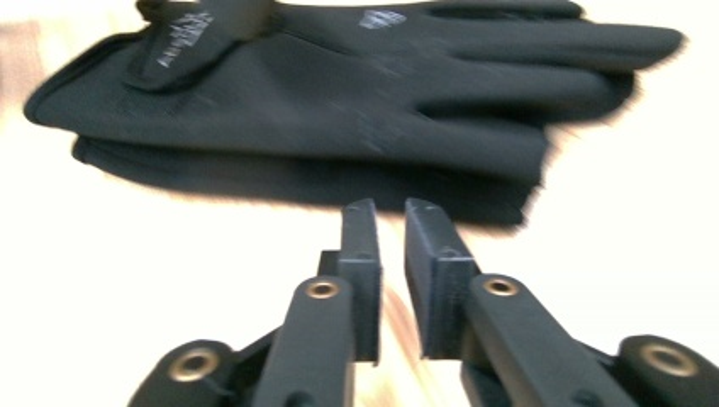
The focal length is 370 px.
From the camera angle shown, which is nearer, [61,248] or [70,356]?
[70,356]

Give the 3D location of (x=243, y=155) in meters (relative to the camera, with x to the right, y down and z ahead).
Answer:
(-0.049, -0.020, 0.155)

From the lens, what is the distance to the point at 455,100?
0.472ft

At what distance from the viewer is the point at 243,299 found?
0.135 m

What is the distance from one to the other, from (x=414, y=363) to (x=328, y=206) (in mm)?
67

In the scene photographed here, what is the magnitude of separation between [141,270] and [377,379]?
0.328 ft

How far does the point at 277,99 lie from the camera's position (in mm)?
156

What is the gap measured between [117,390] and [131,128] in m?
0.104

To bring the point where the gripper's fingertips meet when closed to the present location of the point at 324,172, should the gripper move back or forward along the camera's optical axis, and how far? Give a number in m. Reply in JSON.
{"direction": "forward", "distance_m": 0.040}

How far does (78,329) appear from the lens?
13.4 cm

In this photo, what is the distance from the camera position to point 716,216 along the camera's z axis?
0.136 metres

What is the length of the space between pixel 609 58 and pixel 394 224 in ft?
0.401

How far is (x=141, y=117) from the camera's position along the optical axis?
6.41 inches

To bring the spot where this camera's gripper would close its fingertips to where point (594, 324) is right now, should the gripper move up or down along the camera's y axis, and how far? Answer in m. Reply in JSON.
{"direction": "down", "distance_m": 0.030}

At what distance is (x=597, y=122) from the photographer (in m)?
0.162

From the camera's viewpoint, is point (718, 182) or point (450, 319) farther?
point (718, 182)

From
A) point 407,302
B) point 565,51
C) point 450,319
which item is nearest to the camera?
point 450,319

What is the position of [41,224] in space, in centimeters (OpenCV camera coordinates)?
(-13.8, 0.9, 15.9)

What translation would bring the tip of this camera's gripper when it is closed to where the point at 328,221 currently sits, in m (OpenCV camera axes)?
(-0.021, 0.000, 0.031)

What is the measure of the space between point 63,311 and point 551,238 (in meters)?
0.185

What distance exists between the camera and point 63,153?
0.178 meters

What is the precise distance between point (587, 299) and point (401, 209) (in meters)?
0.071

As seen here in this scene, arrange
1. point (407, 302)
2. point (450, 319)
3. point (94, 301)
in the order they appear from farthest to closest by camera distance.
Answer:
point (94, 301) → point (407, 302) → point (450, 319)

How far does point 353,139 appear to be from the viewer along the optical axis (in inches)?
5.02

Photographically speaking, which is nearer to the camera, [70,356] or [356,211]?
[356,211]

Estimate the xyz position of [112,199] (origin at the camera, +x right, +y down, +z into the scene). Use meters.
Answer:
(-0.109, -0.002, 0.163)

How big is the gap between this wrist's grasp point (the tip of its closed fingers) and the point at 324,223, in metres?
0.038
